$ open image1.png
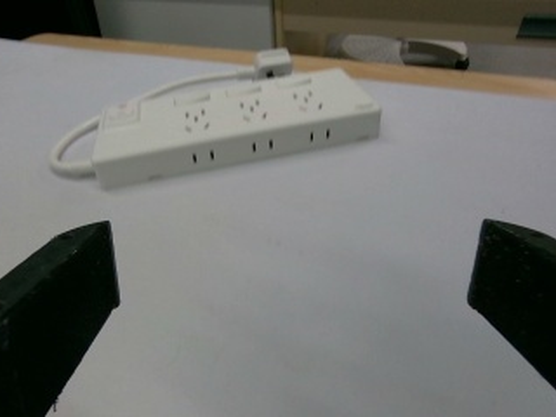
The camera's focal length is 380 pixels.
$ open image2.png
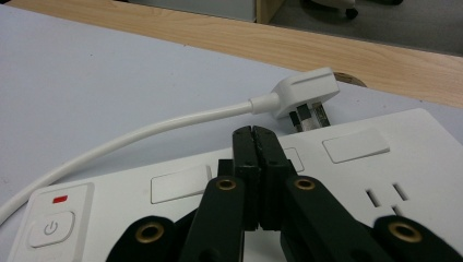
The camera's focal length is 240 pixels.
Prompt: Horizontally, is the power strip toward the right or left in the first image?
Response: Left.

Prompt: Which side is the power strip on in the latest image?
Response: Right.

